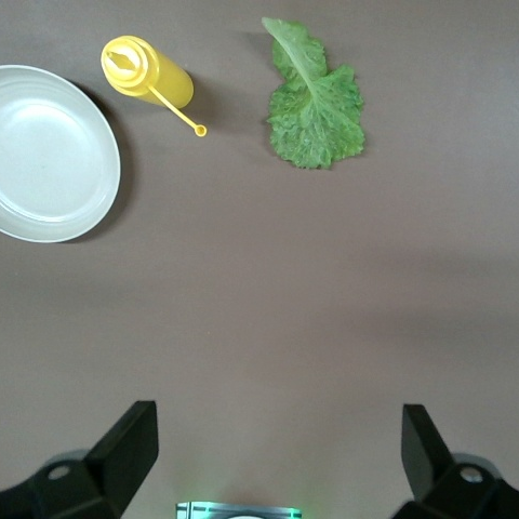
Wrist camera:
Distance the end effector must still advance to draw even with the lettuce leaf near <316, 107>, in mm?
337 mm
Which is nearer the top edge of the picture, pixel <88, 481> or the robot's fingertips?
the robot's fingertips
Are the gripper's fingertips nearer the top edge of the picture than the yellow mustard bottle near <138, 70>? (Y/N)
N
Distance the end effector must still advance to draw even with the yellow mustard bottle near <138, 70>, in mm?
204 mm
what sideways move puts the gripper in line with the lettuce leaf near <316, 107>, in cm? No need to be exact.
right 2 cm
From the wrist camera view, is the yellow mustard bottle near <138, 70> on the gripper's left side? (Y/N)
Y
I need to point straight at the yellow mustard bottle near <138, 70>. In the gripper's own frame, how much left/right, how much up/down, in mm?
left 129 mm / up 195 mm
